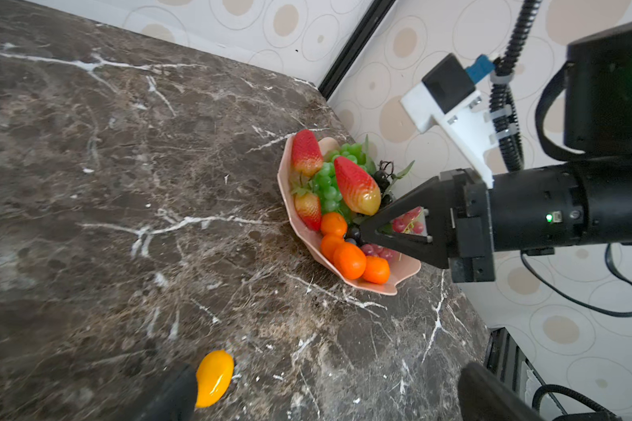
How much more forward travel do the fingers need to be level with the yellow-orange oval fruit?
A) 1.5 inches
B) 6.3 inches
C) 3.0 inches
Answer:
C)
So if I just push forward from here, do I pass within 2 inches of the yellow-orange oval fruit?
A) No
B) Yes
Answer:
A)
